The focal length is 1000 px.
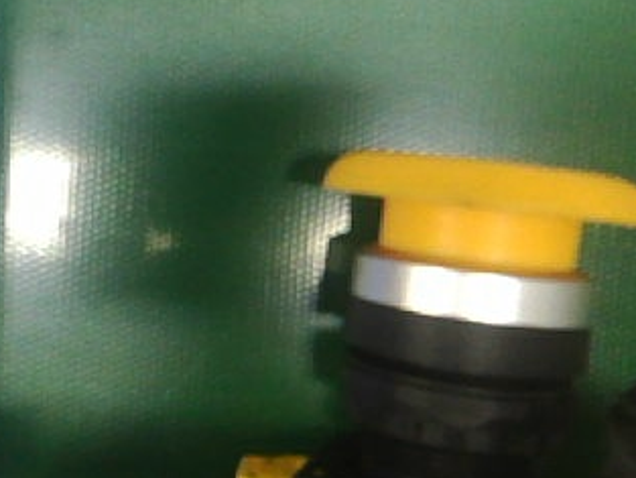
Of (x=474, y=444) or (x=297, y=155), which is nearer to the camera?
(x=474, y=444)

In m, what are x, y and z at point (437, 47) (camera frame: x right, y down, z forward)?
(0.016, -0.025, 0.133)

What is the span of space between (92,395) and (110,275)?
0.016m

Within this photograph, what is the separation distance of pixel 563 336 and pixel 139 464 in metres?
0.060

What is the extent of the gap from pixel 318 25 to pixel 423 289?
43 millimetres

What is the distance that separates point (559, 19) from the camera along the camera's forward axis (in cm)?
13.4

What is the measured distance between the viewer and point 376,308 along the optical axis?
111 mm

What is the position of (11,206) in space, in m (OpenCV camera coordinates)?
(-0.041, -0.004, 0.131)

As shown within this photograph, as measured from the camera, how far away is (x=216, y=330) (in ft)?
0.436

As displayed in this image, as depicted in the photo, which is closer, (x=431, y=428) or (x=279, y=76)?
(x=431, y=428)

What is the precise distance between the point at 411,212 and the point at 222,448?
4.5cm

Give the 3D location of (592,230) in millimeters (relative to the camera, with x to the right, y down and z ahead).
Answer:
(36, -1, 136)

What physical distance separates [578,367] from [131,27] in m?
0.070

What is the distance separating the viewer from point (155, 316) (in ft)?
0.435

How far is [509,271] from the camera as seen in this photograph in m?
0.107

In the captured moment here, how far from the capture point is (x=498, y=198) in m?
0.106

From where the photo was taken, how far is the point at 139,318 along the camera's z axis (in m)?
0.132

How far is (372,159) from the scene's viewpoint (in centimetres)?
11.5

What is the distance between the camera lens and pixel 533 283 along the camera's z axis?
0.350ft

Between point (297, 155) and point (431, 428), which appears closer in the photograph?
point (431, 428)
